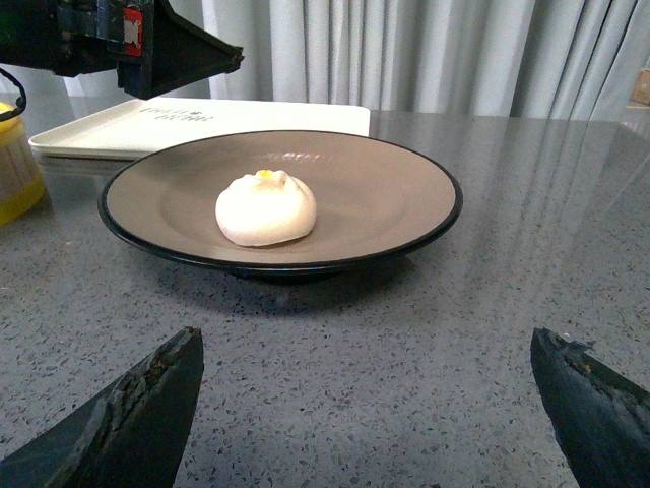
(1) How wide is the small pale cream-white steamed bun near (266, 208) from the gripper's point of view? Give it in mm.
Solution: 57 mm wide.
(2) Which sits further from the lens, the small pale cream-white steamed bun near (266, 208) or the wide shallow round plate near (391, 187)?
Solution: Probably the wide shallow round plate.
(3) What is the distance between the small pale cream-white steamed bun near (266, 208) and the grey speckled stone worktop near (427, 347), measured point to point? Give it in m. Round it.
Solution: ~0.11 m
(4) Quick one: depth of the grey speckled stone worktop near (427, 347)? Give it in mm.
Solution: Estimated at 200 mm.
